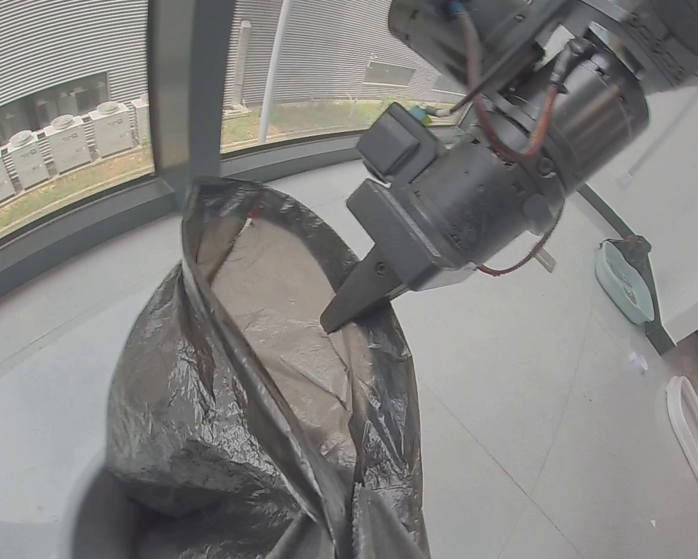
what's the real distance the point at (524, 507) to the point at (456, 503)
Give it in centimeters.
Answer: 16.8 cm
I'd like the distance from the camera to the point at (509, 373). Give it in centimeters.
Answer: 63.4 cm
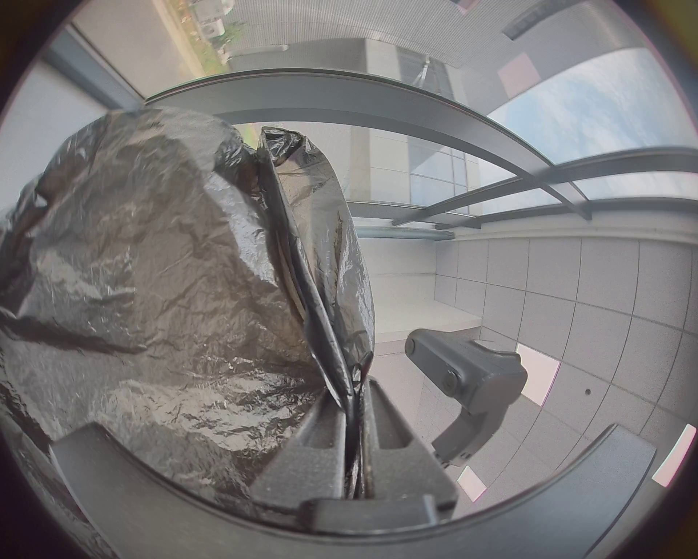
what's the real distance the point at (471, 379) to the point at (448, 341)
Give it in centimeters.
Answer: 5.0 cm
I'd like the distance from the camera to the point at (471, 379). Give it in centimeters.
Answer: 10.8 cm
